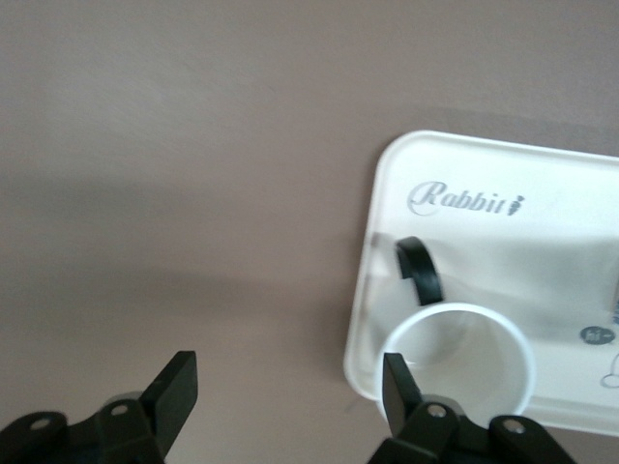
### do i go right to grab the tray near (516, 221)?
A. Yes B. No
A. Yes

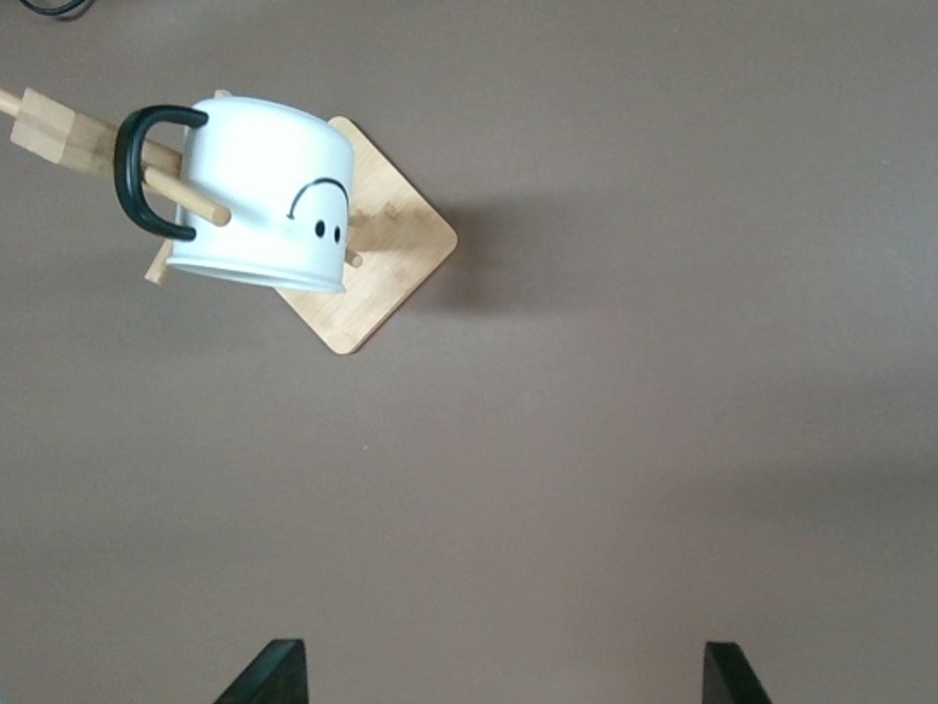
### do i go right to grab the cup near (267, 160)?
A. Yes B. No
B. No

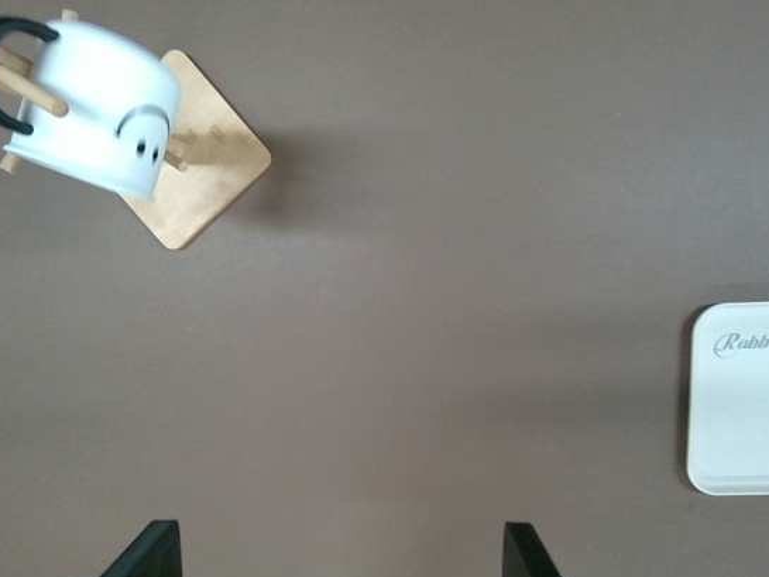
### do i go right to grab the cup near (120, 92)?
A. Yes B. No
B. No

